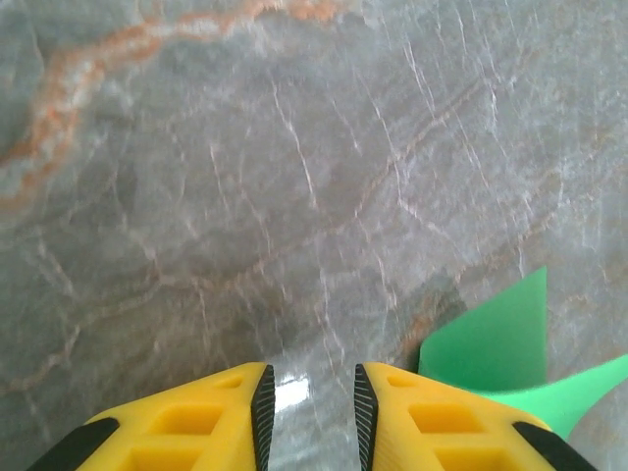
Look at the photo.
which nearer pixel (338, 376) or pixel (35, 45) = Pixel (35, 45)
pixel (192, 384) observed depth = 7.7 cm
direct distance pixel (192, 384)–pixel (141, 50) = 6.5 cm
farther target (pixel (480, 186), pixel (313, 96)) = Pixel (480, 186)
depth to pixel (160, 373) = 8.3 cm
